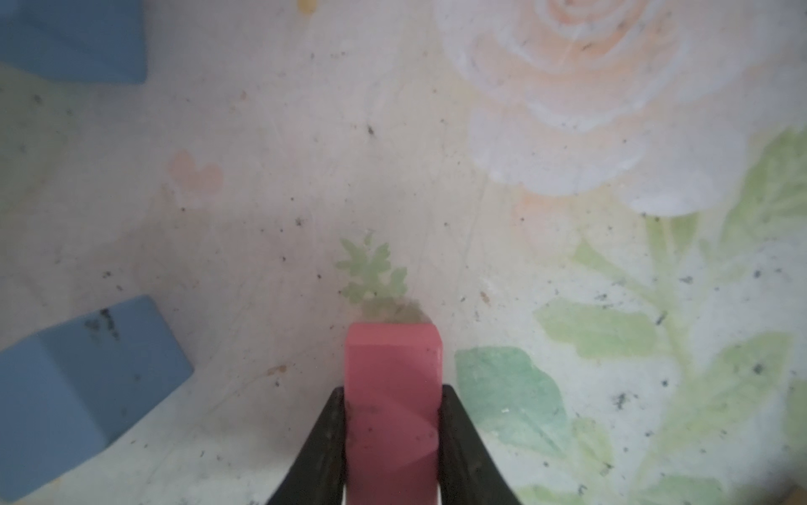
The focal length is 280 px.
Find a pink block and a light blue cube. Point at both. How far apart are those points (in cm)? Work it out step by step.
Pink block: at (393, 354), depth ≈ 8.1 cm
Light blue cube: at (93, 370), depth ≈ 6.9 cm
Difference across the image ≈ 7.3 cm
Depth difference = 8.1 − 6.9 = 1.2 cm
Straight-line distance = √(difference across the image² + depth difference²) = √(7.3² + 1.2²) = 7.4 cm
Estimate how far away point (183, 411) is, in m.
0.10
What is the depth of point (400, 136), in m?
0.09
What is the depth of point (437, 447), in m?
0.08
